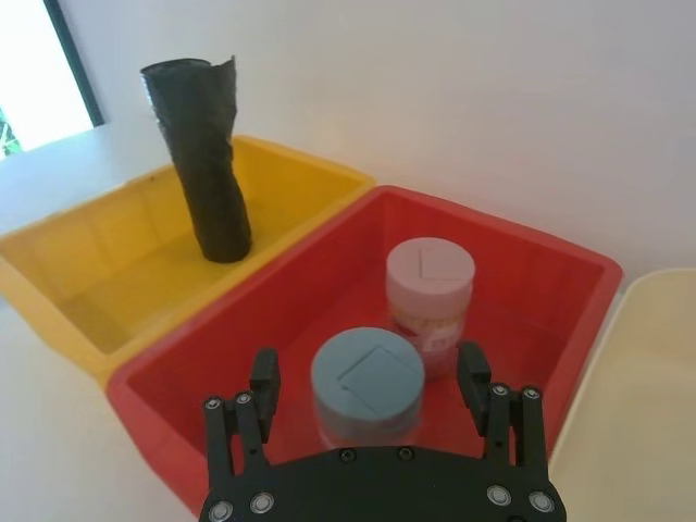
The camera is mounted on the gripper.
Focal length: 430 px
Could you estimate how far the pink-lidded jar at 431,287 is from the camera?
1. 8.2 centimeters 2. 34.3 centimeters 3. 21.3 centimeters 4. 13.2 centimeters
3.
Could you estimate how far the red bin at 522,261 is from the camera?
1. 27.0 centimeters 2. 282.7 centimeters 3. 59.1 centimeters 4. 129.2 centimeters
1.
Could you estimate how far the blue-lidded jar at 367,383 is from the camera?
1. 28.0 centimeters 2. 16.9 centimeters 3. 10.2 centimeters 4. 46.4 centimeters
2.
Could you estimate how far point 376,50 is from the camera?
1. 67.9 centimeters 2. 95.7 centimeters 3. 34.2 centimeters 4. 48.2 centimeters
3.
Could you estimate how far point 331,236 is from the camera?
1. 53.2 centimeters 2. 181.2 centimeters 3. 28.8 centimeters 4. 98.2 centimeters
3.
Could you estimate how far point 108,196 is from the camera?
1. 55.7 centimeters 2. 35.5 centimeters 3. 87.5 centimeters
2.
